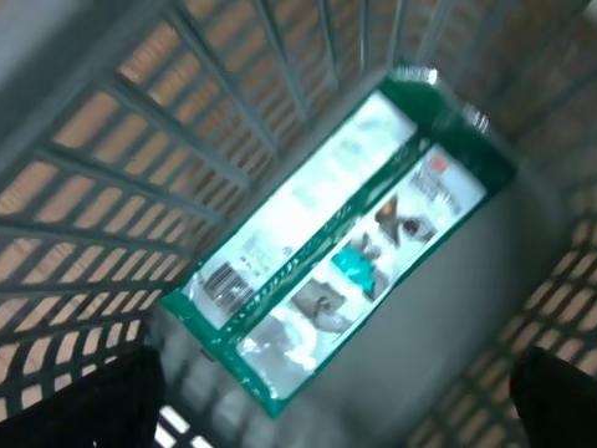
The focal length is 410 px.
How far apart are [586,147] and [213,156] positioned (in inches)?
10.27

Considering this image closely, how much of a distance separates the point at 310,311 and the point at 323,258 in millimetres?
45

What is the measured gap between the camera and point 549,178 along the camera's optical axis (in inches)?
12.78

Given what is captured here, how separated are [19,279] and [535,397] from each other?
0.744ft

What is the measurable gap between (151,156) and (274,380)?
21.1 centimetres

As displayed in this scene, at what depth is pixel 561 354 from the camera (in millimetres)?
231

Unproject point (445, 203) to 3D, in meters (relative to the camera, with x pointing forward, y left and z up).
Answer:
(0.328, -0.123, 0.017)

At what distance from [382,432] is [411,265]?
0.140 meters

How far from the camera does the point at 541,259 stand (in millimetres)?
315

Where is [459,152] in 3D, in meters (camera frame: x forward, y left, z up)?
(0.329, -0.135, 0.060)

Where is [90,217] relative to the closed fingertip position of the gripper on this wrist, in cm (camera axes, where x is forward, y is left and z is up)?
(12.1, 11.4, 3.7)

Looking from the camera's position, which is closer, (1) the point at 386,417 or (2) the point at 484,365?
(2) the point at 484,365

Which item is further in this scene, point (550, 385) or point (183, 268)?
point (183, 268)

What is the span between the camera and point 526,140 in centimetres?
31.8

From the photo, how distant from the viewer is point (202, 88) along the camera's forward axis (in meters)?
0.204

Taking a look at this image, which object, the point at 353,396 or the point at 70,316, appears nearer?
the point at 70,316

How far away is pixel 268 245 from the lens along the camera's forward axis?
1.127 ft

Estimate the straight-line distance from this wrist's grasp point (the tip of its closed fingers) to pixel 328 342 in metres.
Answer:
0.245

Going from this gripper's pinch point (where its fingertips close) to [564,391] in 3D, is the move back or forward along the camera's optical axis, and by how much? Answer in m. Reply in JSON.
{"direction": "back", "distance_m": 0.024}

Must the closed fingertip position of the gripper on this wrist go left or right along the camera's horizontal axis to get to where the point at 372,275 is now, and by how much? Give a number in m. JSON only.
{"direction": "right", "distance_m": 0.054}

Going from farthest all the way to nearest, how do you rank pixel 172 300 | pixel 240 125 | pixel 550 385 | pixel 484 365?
1. pixel 172 300
2. pixel 484 365
3. pixel 240 125
4. pixel 550 385

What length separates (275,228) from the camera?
0.344 metres

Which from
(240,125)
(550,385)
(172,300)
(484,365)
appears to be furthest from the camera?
(172,300)

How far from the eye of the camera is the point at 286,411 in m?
0.344

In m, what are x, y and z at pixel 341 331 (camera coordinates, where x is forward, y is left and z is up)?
(0.331, -0.036, -0.088)

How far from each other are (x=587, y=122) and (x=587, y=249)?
97 millimetres

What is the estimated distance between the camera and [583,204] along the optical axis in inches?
12.11
